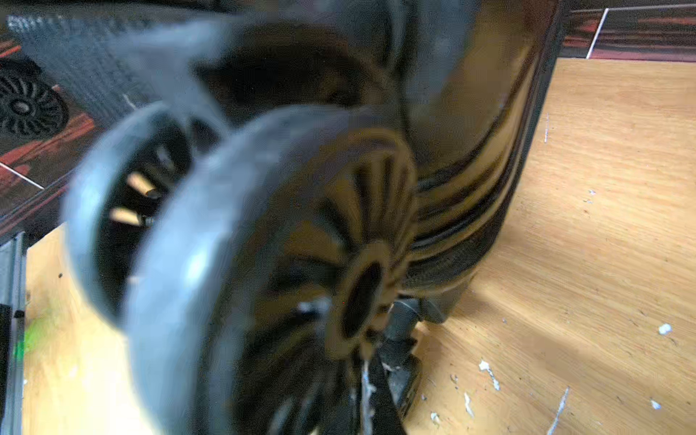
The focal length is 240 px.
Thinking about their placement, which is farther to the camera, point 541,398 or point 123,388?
point 123,388

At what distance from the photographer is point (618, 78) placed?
0.951 feet

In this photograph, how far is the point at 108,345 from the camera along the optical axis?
269mm

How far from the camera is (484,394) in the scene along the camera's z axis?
15.8cm

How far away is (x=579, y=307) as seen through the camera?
170 mm

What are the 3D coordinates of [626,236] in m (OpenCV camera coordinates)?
(0.215, 0.015, 0.189)

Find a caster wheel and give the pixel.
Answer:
[264, 244]

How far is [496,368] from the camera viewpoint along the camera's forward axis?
6.45 inches

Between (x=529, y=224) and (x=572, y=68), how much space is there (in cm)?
25.8

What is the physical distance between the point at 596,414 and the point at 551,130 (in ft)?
0.824

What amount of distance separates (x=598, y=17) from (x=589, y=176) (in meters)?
0.249

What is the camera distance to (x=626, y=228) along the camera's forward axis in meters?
0.192

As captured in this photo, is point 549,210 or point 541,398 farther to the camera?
point 549,210

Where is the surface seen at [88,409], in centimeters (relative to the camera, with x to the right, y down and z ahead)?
(-24.9, 17.2, 23.3)

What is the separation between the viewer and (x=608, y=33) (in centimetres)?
31.9

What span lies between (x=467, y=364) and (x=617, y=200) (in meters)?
0.186

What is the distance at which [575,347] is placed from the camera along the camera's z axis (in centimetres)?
15.9

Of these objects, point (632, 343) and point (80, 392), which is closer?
point (632, 343)
